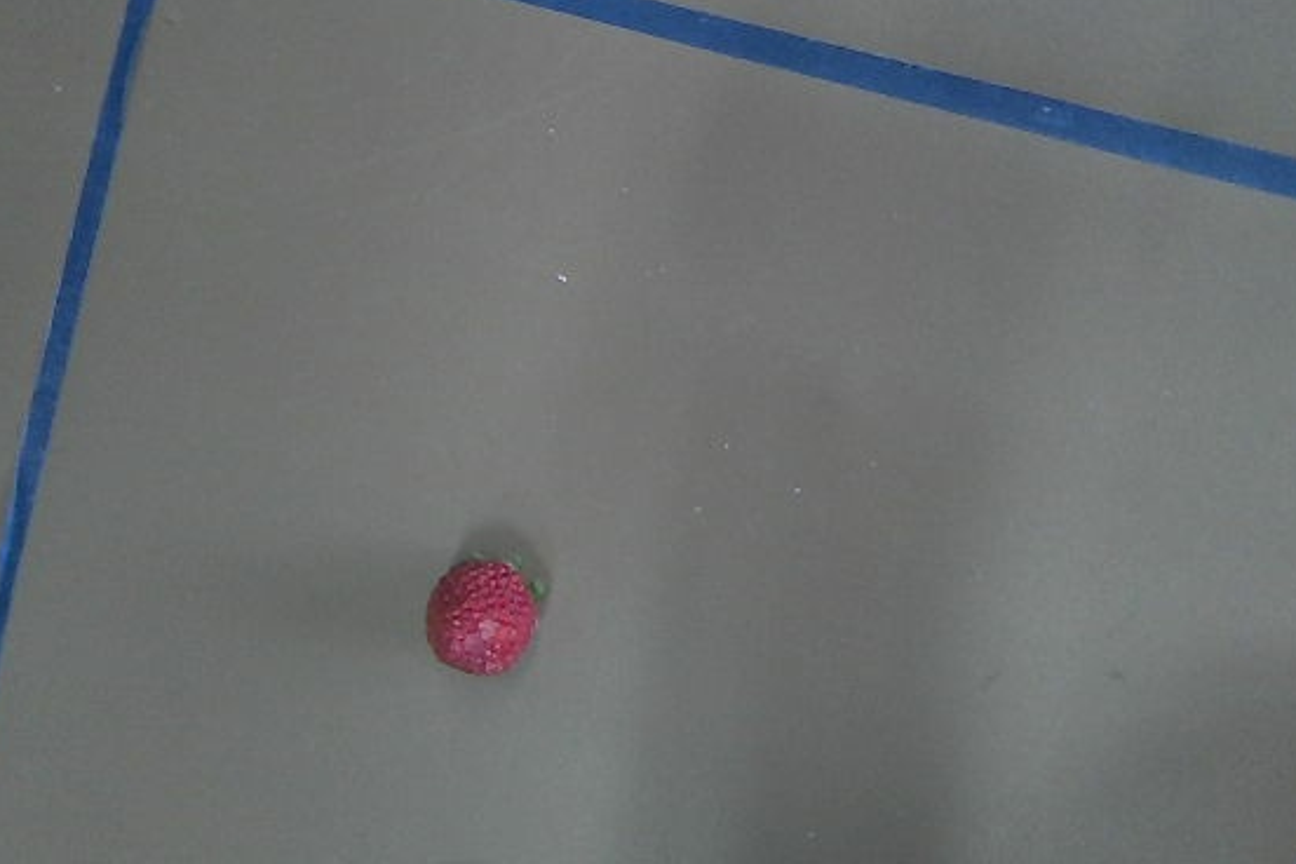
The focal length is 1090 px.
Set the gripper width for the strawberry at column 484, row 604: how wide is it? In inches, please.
1.1 inches.
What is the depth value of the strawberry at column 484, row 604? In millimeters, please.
297 millimeters.
